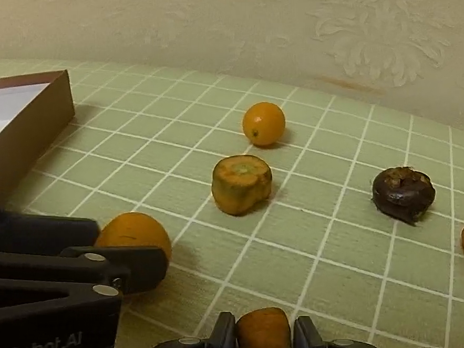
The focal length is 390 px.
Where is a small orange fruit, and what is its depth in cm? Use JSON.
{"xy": [264, 122], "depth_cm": 27.1}
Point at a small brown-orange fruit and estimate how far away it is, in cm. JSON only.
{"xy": [264, 333], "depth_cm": 13.0}
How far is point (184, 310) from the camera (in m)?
0.181
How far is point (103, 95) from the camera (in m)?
0.351
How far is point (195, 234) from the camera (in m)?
0.218
